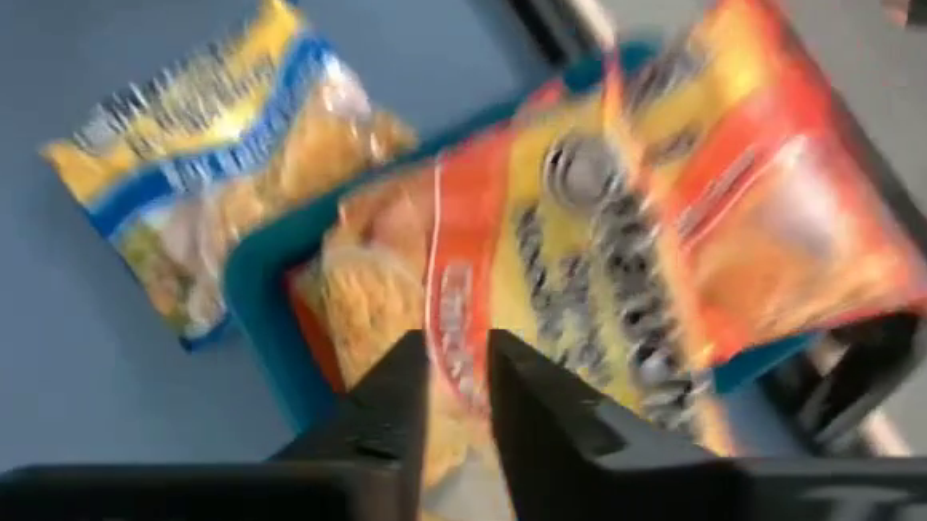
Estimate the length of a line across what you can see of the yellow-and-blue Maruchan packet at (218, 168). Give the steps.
True span ≈ 11.7 cm
Edges: (119, 250), (344, 65)
Span in the image = sqrt((344 - 119)^2 + (250 - 65)^2) = 291 px
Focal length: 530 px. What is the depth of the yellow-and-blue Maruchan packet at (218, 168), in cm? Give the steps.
Distance from the camera = focal length * true span / span in the image = 530 * 11.7 / 291 = 21.3 cm
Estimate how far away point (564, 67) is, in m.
0.26
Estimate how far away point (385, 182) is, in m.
0.16
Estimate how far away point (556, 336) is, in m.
0.15
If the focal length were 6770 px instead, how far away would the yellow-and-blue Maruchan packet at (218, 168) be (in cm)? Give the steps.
Distance from the camera = focal length * true span / span in the image = 6770 * 11.7 / 291 = 272.2 cm
